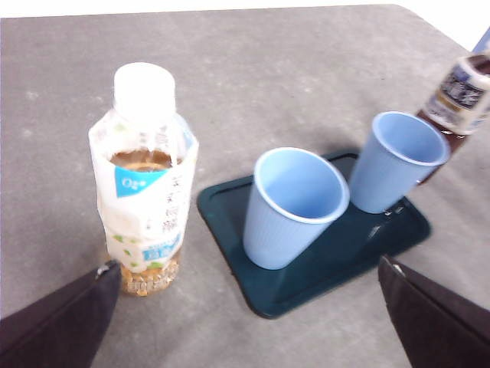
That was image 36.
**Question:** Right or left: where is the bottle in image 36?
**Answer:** left

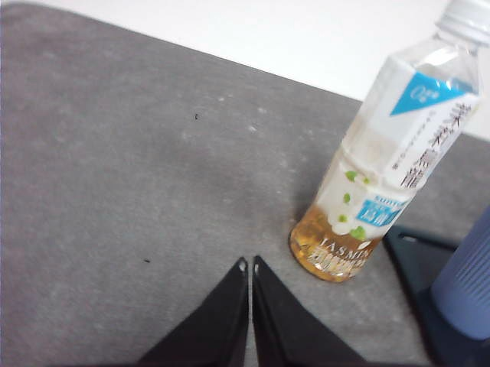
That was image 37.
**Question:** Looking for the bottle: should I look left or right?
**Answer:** right

